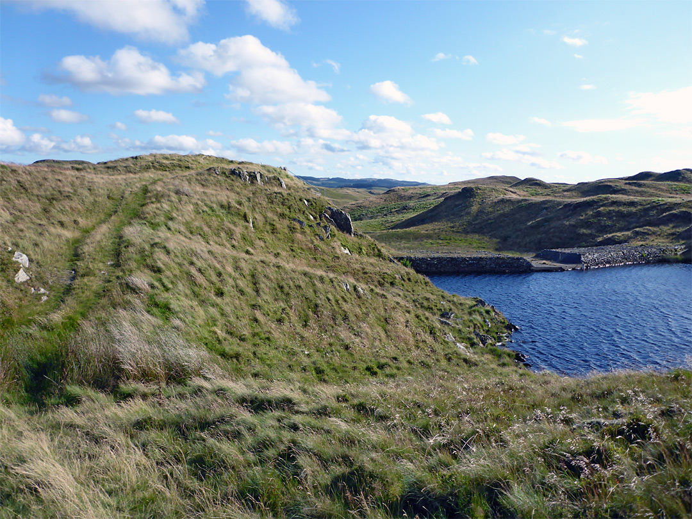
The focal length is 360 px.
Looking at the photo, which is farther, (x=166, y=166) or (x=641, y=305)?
(x=166, y=166)

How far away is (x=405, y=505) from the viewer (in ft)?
17.7

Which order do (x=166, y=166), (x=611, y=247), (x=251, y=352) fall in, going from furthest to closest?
(x=611, y=247), (x=166, y=166), (x=251, y=352)

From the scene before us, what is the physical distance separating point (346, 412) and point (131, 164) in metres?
51.4

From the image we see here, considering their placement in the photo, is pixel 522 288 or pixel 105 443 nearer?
pixel 105 443

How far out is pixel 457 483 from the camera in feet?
18.2

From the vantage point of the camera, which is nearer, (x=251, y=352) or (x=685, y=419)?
(x=685, y=419)

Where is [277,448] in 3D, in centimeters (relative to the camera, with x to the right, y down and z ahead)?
(-128, 355, 676)

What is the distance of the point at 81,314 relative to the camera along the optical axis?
12.5 meters

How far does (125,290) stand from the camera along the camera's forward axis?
14484 mm

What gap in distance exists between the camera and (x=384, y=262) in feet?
131

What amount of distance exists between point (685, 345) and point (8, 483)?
38.3m

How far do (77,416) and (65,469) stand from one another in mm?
2282

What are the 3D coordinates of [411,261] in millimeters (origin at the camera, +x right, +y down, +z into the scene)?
(11796, 288, 64562)

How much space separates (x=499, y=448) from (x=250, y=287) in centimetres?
1702

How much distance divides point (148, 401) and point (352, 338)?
1273cm

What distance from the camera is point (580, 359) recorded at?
26.6m

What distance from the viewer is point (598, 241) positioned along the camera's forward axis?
73688 mm

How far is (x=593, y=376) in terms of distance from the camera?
11.5 m

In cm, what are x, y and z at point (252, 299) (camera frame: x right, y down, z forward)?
(-521, 222, 1995)

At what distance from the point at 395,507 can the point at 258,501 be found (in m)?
2.07

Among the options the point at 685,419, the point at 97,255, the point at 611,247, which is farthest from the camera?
the point at 611,247

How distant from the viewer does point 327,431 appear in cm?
751
